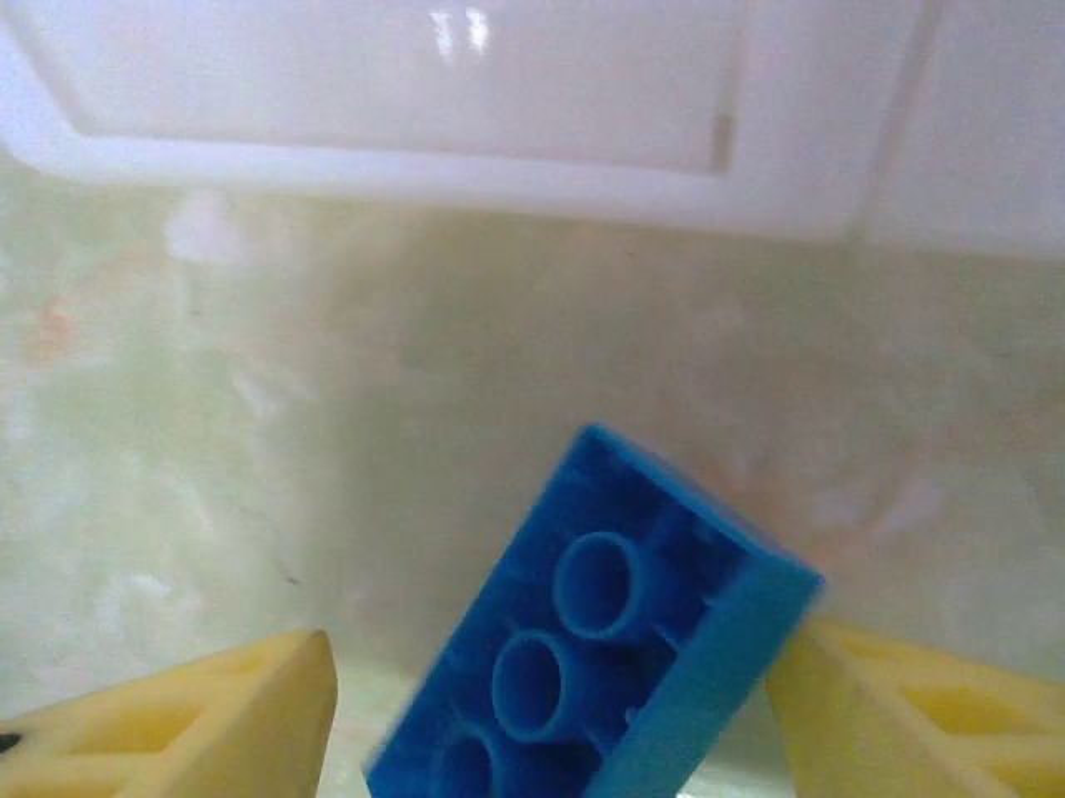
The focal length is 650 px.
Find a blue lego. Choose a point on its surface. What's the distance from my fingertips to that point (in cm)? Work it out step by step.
Where the fingertips would meet: pixel (549, 653), depth ≈ 9.3 cm
Blue lego: pixel (634, 610), depth ≈ 7.6 cm
Ahead = object depth - fingertip depth = 7.6 - 9.3 = -1.7 cm
Right of the fingertips ≈ 1.0 cm
Down from the fingertips ≈ -1.2 cm
Distance = √(ahead² + right² + down²) = √((-1.7)² + 1.0² + (-1.2)²) = 2.3 cm
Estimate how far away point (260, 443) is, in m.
0.122
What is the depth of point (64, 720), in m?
0.066
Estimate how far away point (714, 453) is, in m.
0.103
